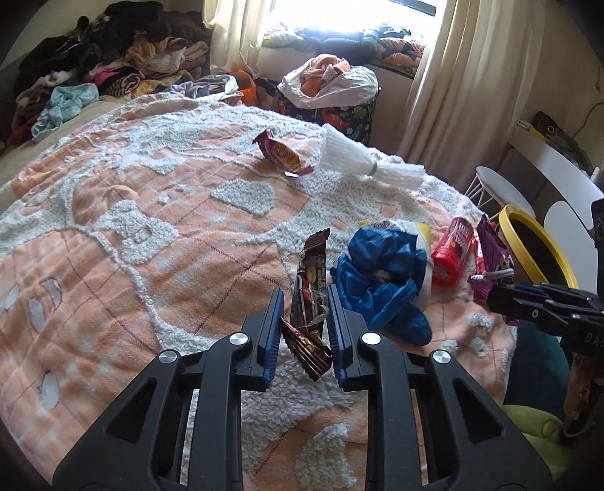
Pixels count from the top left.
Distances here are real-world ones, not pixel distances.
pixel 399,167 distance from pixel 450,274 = 14.5 centimeters
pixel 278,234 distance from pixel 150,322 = 11.1 centimeters
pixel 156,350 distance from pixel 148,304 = 3.0 centimeters
